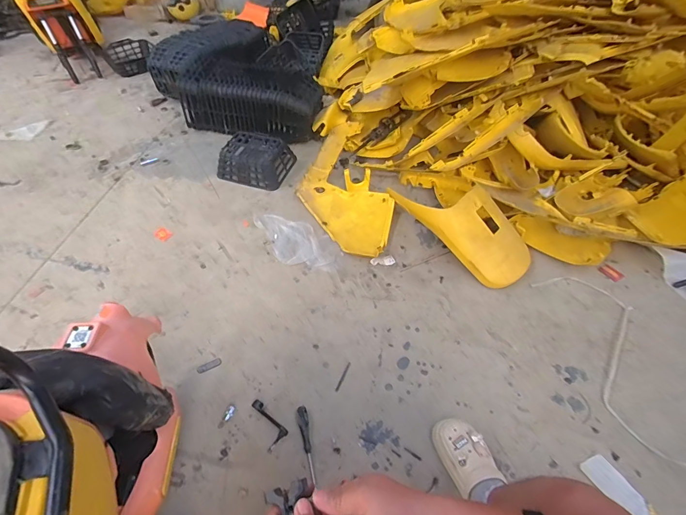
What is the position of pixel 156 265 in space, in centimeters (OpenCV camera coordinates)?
(-68.1, 2.9, 128.6)

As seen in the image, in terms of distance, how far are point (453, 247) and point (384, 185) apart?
19.47 inches

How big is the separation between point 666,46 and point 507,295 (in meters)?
1.292

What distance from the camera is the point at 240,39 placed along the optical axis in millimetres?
2087

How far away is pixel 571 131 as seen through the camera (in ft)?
4.726

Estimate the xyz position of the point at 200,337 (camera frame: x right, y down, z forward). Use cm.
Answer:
(-44.8, 25.1, 110.8)

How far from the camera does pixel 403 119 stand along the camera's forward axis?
1776 millimetres

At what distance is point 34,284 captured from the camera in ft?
4.064

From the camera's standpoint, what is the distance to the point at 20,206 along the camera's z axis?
1.475m

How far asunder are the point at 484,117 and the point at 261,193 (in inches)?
39.63

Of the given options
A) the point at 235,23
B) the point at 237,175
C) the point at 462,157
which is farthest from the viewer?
the point at 235,23

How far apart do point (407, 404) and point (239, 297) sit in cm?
63.5

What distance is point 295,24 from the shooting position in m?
2.333

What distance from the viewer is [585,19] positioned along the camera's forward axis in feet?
4.574

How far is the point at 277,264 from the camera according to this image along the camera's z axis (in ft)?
4.211

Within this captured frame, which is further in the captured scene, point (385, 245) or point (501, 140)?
point (501, 140)

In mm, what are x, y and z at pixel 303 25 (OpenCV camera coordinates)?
(-263, -1520, 2312)

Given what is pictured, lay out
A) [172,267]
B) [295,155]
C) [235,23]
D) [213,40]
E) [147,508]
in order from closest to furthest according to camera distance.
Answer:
[147,508], [172,267], [295,155], [213,40], [235,23]

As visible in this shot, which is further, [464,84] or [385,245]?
[464,84]

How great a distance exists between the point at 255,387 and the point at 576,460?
0.869m

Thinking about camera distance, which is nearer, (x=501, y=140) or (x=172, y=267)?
(x=172, y=267)

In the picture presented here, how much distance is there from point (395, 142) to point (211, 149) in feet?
2.984

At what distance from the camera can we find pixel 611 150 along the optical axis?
4.544 ft
